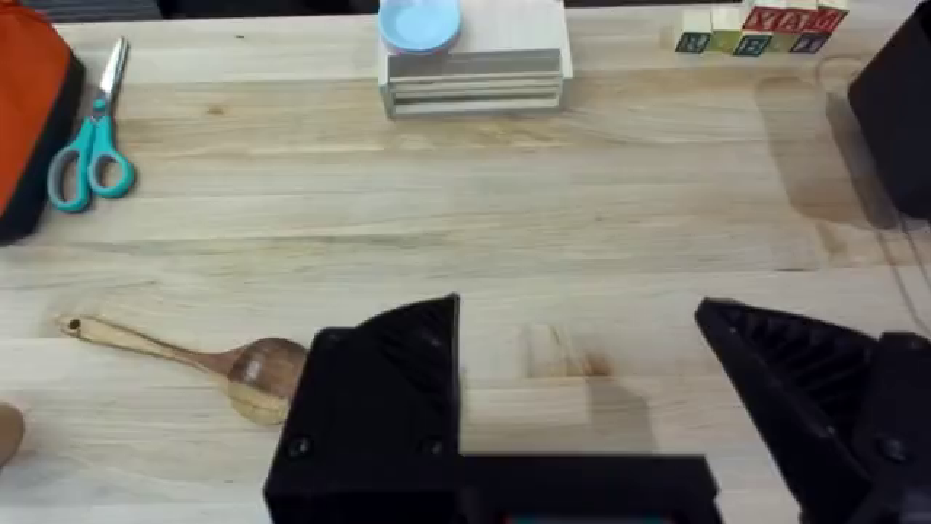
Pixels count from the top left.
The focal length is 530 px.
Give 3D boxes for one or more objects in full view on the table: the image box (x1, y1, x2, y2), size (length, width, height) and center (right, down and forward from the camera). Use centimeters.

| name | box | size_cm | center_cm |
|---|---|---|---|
| small wooden block | [733, 31, 772, 57] | [2.8, 1.0, 2.8] | [29.9, -22.5, 55.8] |

